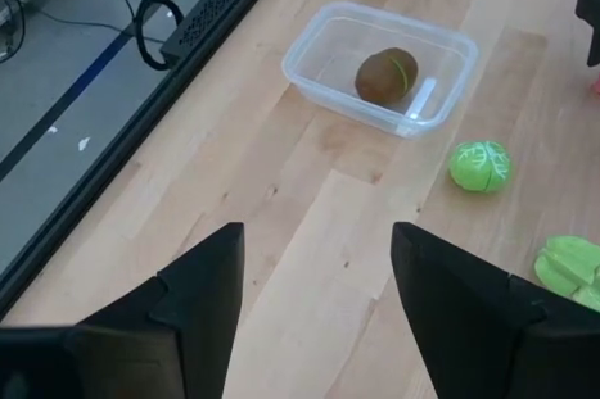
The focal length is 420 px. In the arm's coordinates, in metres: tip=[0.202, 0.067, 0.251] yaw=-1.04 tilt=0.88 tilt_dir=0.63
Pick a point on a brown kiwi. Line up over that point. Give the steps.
Brown kiwi: pixel (386, 76)
Spot straight below the gripper: (336, 357)
Error right in the image ~ 0.065 m
Error up in the image ~ 0.245 m
Image right, in the arm's axes = (cos(yaw), sin(yaw)) = (cos(-1.04), sin(-1.04)) = (0.506, -0.862)
Image up, in the arm's axes = (-sin(yaw), cos(yaw)) = (0.862, 0.506)
Move = error right * image right + error up * image up = 0.065 * (0.506, -0.862) + 0.245 * (0.862, 0.506) = (0.244, 0.068) m
Target = tip + move = (0.202, 0.067) + (0.244, 0.068) = (0.446, 0.135) m
Length of the move = sqrt(0.244**2 + 0.068**2) = 0.253 m
Lined up to begin with (within 0.02 m)? 0.253 >= 0.02, so no
